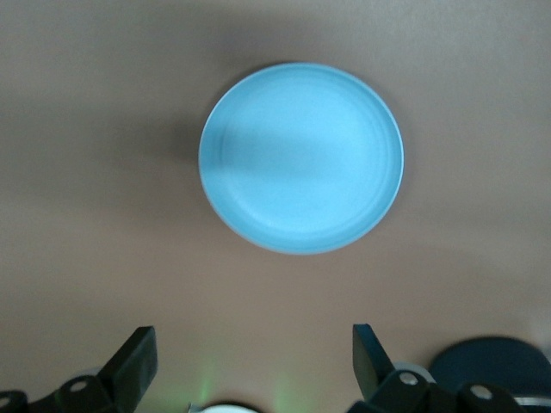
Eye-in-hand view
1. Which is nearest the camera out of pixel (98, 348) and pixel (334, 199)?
Pixel (334, 199).
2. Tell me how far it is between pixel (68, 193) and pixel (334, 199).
Roughly 0.311m.
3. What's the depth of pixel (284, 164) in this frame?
Roughly 0.345m.
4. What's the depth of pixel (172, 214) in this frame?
Roughly 0.392m.
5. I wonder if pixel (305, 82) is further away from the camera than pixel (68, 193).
No.
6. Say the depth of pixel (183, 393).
Roughly 0.593m.
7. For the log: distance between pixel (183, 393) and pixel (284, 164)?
Roughly 0.485m.
